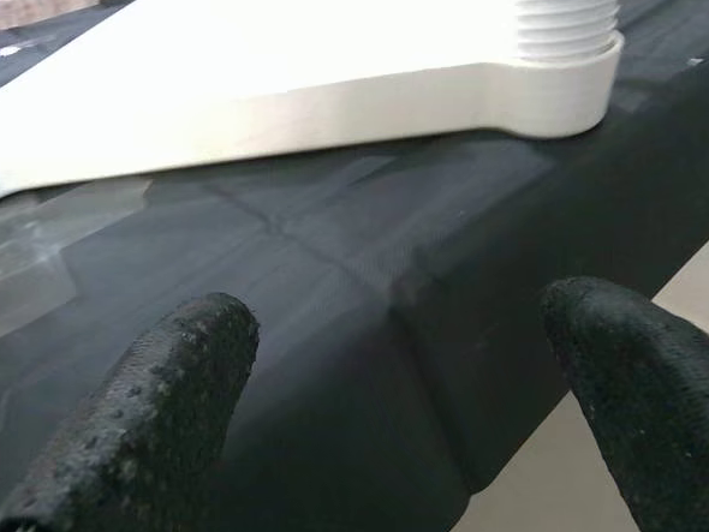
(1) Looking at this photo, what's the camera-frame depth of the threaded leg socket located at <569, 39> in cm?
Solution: Its depth is about 20.2 cm.
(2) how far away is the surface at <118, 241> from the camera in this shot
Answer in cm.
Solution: 24.2 cm or so.
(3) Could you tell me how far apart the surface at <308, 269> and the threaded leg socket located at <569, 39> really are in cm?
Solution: I get 14.6 cm.
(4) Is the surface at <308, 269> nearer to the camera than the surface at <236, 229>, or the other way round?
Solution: The surface at <308, 269> is in front.
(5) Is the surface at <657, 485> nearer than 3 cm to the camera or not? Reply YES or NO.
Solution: NO
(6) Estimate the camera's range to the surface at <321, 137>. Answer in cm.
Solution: Close to 25.5 cm.
